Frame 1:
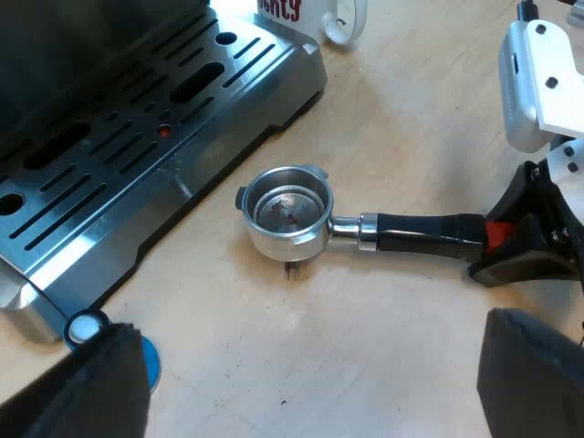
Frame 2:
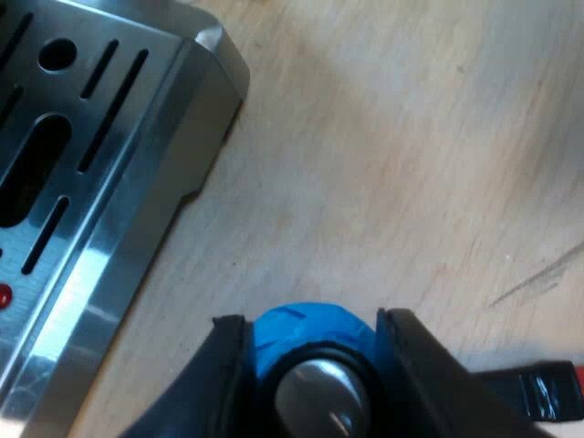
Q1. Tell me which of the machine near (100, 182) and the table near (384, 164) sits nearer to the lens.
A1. machine

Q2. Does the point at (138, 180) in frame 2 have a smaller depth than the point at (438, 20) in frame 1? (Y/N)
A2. Y.

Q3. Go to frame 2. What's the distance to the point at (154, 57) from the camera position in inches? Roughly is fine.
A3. 10

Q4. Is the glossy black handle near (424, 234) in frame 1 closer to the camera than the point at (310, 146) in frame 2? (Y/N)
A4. N.

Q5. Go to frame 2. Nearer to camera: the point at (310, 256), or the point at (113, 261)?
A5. point at (113, 261)

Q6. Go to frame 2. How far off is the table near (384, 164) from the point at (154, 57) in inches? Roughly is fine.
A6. 5

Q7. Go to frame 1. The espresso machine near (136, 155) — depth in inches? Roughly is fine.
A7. 16

